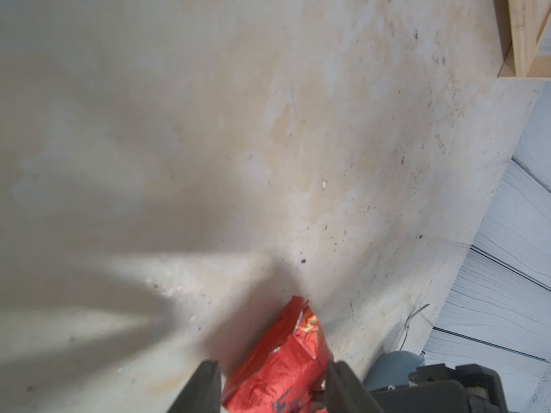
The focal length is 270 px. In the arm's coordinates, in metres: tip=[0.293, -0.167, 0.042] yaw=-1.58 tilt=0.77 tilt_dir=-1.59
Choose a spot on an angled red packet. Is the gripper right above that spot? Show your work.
Angled red packet: at (271, 386)
Spot straight below the gripper: (218, 320)
Gap right in the image ≈ 0.009 m
Gap up in the image ≈ -0.027 m
Image right, in the arm's axes = (cos(yaw), sin(yaw)) = (cos(-1.58), sin(-1.58)) = (-0.009, -1.000)
Image up, in the arm's axes = (-sin(yaw), cos(yaw)) = (1.000, -0.009)
Move = gap right × image right + gap up × image up = 0.009 × (-0.009, -1.000) + (-0.027) × (1.000, -0.009) = (-0.027, -0.009) m
New position = tip + move = (0.293, -0.167) + (-0.027, -0.009) = (0.266, -0.176) m
Distance to move = √((-0.027)² + (-0.009)²) = 0.028 m
Lined up (within 0.02 m)? 0.028 ≥ 0.02, so no
